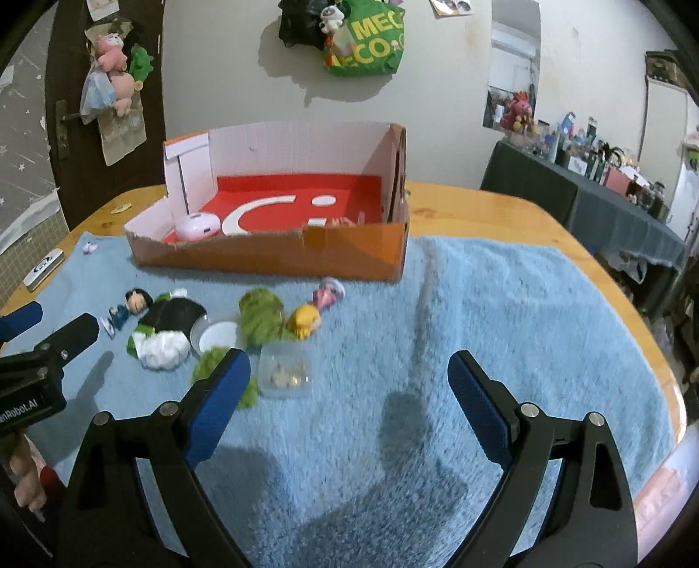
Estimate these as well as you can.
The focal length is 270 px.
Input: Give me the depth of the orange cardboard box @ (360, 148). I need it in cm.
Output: 33.9
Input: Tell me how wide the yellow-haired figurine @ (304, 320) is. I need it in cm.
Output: 2.2
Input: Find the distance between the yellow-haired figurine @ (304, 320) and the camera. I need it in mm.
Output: 166
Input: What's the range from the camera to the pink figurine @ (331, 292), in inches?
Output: 7.5
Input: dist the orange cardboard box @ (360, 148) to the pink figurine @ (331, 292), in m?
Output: 0.241
